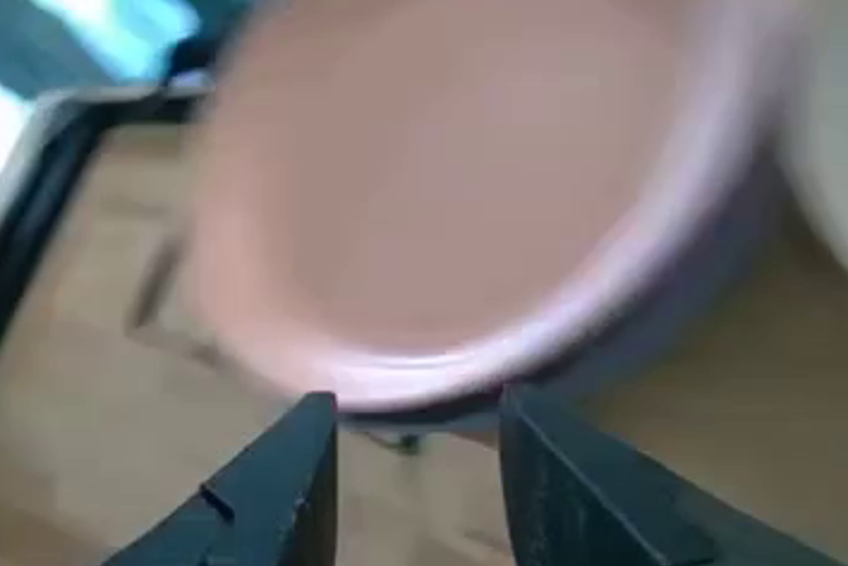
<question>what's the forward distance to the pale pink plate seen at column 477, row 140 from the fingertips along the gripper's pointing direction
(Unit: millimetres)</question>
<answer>145 millimetres</answer>
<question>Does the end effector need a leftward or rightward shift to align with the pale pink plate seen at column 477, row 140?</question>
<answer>right</answer>
